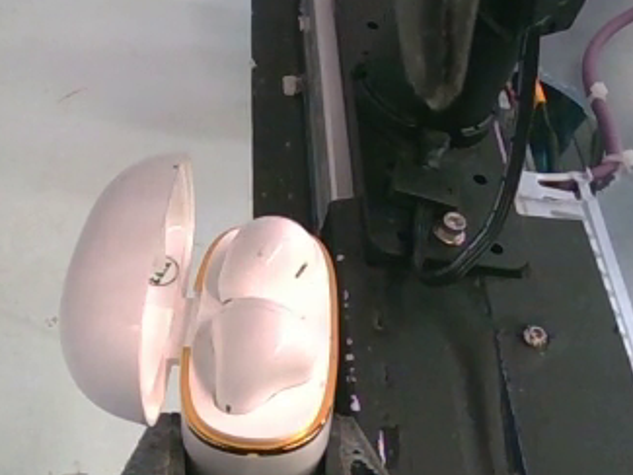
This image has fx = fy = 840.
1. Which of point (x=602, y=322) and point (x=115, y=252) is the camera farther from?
Point (x=602, y=322).
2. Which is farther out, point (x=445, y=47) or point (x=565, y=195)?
Point (x=565, y=195).
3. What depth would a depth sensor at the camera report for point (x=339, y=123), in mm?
391 millimeters.
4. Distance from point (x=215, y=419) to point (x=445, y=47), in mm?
57 millimeters.
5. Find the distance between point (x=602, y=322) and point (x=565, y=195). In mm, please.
74 millimeters.
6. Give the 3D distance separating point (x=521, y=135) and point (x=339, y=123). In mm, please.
83 millimeters.
